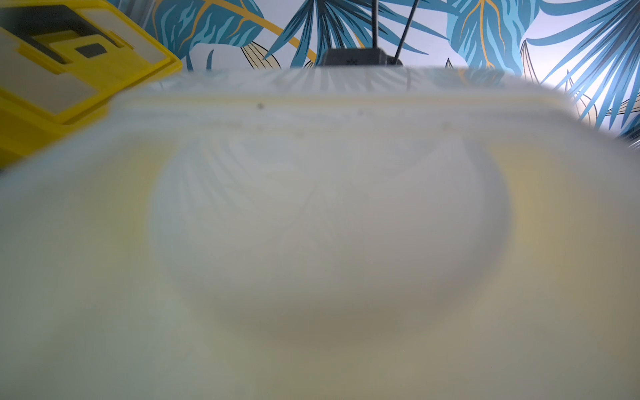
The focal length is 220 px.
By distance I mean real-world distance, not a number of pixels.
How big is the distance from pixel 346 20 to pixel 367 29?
0.048 meters

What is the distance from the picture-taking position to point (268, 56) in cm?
51.1

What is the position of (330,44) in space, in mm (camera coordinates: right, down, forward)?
(25, -320, 495)

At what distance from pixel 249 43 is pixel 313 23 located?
0.146 meters

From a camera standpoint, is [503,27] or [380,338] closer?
[380,338]

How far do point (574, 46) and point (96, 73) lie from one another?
87.4 cm

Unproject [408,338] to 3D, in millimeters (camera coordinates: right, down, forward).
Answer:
(27, 39, 67)

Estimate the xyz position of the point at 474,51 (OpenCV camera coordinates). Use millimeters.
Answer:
(341, -304, 491)

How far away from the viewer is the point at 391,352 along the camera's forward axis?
0.083 meters

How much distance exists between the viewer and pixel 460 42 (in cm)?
48.4

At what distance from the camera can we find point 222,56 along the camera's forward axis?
51.4 centimetres

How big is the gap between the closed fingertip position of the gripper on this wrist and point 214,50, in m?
0.602

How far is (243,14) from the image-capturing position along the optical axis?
0.476 metres

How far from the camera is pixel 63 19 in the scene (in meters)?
0.297

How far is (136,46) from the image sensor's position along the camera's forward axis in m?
0.375

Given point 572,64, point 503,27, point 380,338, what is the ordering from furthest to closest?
point 572,64, point 503,27, point 380,338

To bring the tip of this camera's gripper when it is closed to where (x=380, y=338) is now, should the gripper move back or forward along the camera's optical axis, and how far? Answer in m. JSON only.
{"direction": "back", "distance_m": 0.027}

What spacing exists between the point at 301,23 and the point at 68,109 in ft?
1.399

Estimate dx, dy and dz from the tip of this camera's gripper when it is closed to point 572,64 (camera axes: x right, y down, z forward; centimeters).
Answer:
(56.8, -33.4, 40.6)

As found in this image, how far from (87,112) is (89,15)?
22.2 cm

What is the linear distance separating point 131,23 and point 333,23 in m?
0.381

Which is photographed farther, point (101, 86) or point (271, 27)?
point (271, 27)

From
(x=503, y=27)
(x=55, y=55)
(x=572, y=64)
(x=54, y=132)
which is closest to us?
(x=54, y=132)

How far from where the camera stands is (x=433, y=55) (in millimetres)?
497

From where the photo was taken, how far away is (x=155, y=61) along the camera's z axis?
1.282 ft

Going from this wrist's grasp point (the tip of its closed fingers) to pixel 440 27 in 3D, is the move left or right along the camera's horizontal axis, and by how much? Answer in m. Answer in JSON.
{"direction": "right", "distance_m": 0.257}

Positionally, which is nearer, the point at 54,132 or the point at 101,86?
the point at 54,132
